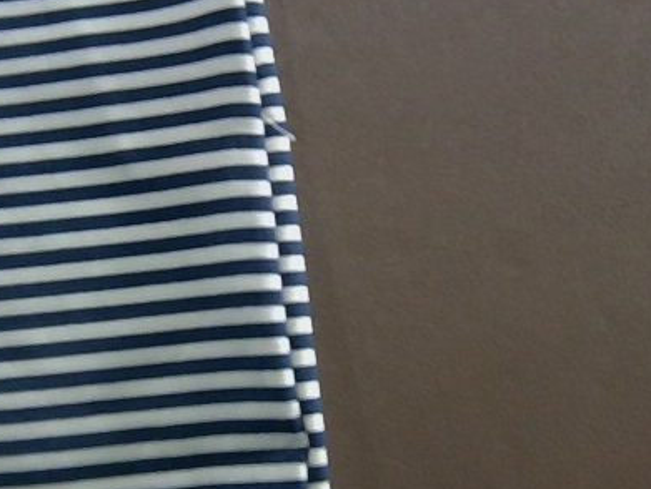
Could you tell me how far apart the surface at (9, 449) and the surface at (516, 175) really are (cm)?
roughly 11.8cm

Is the camera more than 40cm away from the surface at (516, 321)?
no

Not the pixel distance, the real one: how far is the surface at (107, 285) from the surface at (62, 355) (cm)?
roughly 1.7cm

Work out how far the surface at (12, 25) is from the surface at (538, 409). Answer in cm.
roughly 13.7cm

Compute the depth of the surface at (107, 285) in camera coordinates. Answer in cm.
roughly 15.6cm

